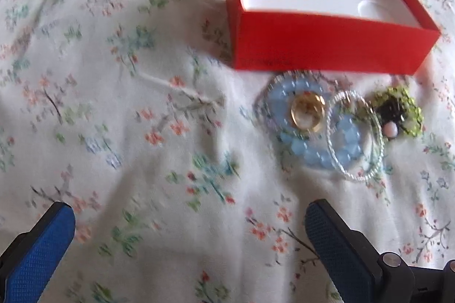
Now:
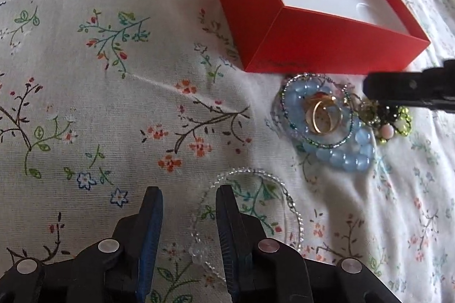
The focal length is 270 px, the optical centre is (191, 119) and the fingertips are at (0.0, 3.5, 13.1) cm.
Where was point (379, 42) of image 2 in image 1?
[373, 36]
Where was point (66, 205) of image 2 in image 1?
[76, 162]
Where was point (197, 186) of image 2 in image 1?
[172, 157]
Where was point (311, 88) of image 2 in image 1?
[300, 84]
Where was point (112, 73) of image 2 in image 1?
[125, 72]
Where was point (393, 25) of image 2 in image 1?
[402, 18]
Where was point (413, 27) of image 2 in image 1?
[424, 19]
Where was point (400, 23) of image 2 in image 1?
[411, 16]
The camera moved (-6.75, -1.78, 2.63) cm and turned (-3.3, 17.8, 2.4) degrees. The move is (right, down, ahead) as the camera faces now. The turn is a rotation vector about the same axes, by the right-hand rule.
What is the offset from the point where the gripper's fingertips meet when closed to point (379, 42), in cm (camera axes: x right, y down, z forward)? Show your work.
Match in image 1: (373, 36)
Lens distortion: too large to triangulate
Depth by eye: about 16.0 cm
Right of the camera: about 14.0 cm
Down from the camera: about -5.8 cm
Offset = (right, down, depth) - fingertips = (14.0, -5.8, 16.0) - (0.0, 3.5, 13.1) = (14.0, -9.3, 2.9) cm
Is that point where the fingertips would close? no
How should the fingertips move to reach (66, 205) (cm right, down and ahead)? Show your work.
Match in image 1: (76, 162)
Lens distortion: large, but it has little effect on this depth
Without the rotation = (76, 162) rotated by (3.3, -17.8, -2.4) degrees = (-39, 161)
Disparity in x = -39 - 66 = -105 px
Pixels from centre = -39 - 191 = -230 px
Depth = (focal length * move right - pixels from centre * move ahead) / disparity = (270 * (-6.75) - (-230) * 2.63) / (-105) = (-1822.5 - (-604.9)) / (-105) = -1217.6 / (-105) = 11.6 cm
Right of the camera: about -6.1 cm
Down from the camera: about 4.2 cm
Offset = (right, down, depth) - fingertips = (-6.1, 4.2, 11.6) - (0.0, 3.5, 13.1) = (-6.1, 0.7, -1.5) cm
Is that point where the fingertips would close? no
